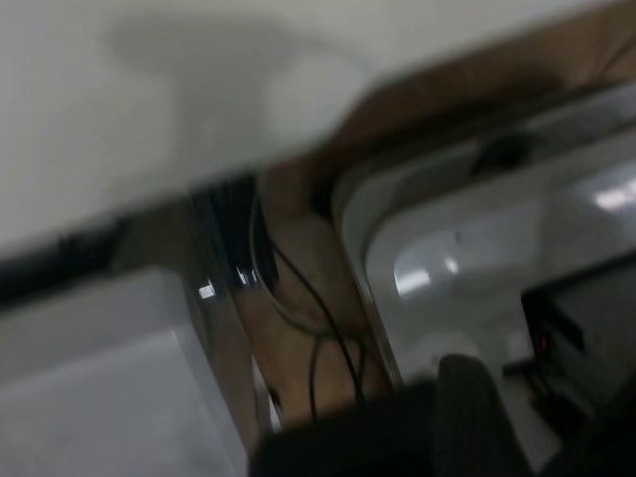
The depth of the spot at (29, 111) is 14.8 inches.
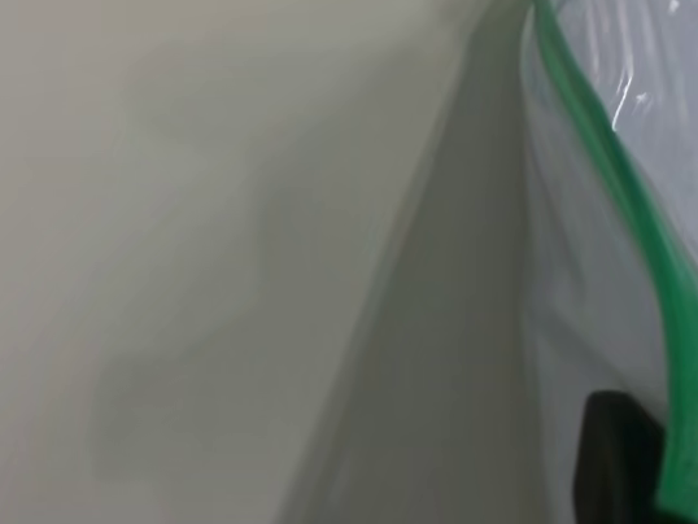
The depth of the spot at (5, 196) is 8.5 inches.
